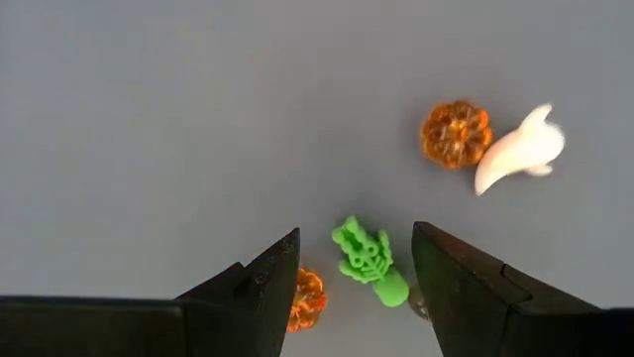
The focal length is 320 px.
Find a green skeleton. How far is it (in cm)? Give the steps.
Location: (369, 260)
Edges: (349, 217), (384, 305)
Apparent size = √((384 - 349)² + (305 - 217)²) = 95 px
True size ≈ 3.5 cm
Depth = focal length · true size / apparent size = 320 · 3.5 / 95 = 11.8 cm
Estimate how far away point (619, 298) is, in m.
0.128
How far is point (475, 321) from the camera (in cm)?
6.8
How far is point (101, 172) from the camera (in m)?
0.124
